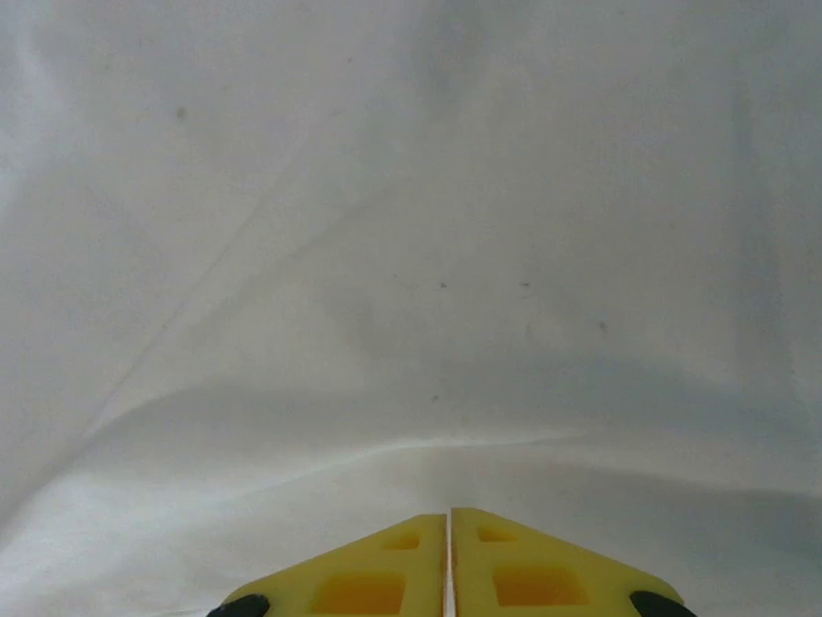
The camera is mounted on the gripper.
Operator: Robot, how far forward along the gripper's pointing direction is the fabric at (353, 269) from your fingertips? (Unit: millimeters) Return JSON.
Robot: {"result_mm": 93}
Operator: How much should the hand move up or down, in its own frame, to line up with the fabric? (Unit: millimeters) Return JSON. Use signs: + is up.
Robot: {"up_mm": 17}
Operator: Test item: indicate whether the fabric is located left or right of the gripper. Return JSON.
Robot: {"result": "left"}
